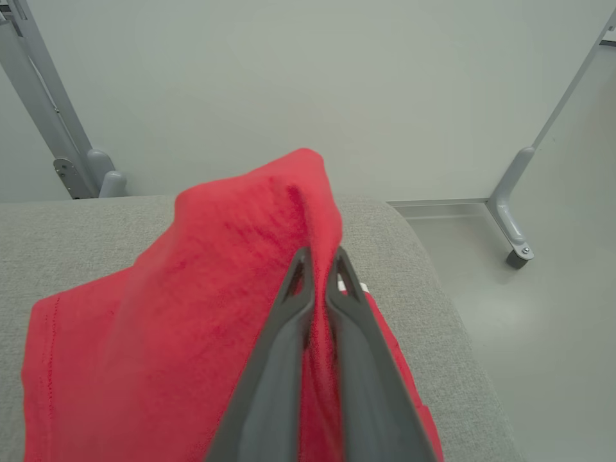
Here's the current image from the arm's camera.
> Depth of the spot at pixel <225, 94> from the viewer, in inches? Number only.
22.8
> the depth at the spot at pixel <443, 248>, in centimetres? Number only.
86.5
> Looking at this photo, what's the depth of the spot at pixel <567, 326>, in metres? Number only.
0.713
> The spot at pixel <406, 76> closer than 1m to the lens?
Yes.
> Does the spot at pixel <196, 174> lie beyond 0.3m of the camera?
Yes.
